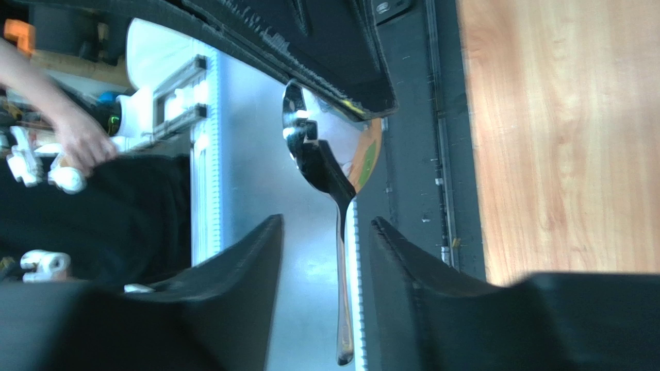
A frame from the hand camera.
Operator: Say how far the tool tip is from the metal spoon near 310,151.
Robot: 0.045 metres
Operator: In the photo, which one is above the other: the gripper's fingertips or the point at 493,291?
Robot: the gripper's fingertips
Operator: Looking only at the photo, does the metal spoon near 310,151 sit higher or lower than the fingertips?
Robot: higher
